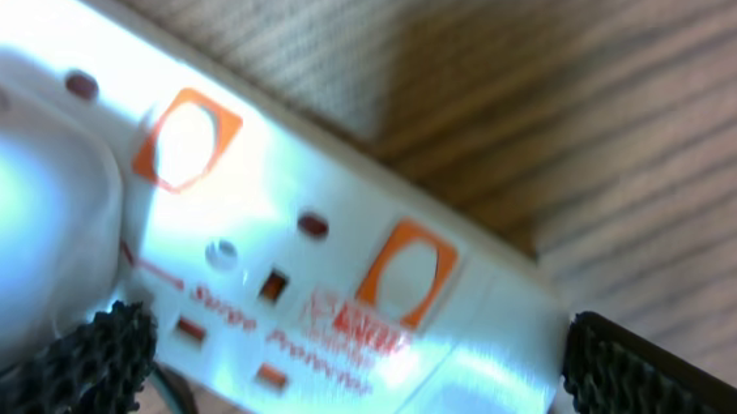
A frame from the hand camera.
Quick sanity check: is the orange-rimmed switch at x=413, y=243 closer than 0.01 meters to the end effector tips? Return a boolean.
false
